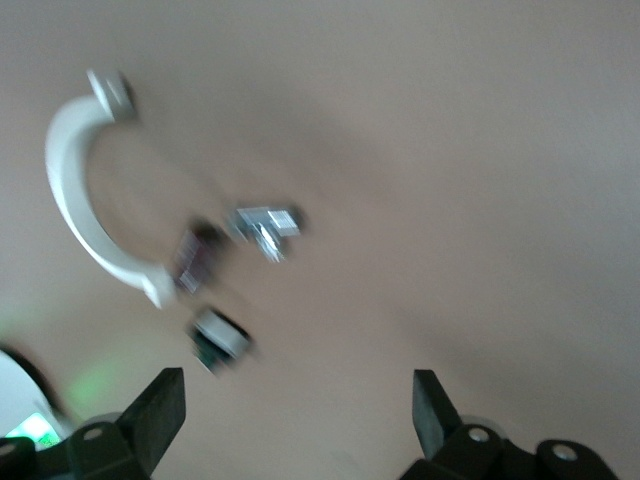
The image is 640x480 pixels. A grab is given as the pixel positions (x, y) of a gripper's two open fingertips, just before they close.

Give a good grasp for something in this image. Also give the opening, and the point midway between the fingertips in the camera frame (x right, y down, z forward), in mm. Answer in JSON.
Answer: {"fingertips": [[44, 124], [91, 168]], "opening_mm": 58, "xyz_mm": [-232, -89, 350]}

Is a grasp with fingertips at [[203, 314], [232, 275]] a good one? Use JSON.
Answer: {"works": false, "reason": "finger_hits_object"}

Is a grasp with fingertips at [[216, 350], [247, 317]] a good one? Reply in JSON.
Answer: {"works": true}

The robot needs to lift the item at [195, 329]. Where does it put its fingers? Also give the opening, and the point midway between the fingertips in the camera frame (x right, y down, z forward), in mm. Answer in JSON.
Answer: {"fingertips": [[199, 300], [248, 361]], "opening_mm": 77, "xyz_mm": [-95, 84, 373]}

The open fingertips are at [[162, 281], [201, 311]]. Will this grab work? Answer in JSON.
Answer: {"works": false, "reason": "misses"}

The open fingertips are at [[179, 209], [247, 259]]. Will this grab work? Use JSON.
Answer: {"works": true}

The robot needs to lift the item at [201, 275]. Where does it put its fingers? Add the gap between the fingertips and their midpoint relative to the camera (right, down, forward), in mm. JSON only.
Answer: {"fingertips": [[181, 241], [224, 271]], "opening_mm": 48, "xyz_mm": [-109, 11, 349]}

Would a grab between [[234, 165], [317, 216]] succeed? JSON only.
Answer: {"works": false, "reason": "slips"}

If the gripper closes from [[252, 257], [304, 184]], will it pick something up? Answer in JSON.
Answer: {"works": true}

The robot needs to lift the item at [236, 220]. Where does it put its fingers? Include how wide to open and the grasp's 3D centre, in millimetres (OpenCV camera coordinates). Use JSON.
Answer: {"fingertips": [[251, 255], [287, 178]], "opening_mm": 78, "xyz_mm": [-44, -20, 313]}

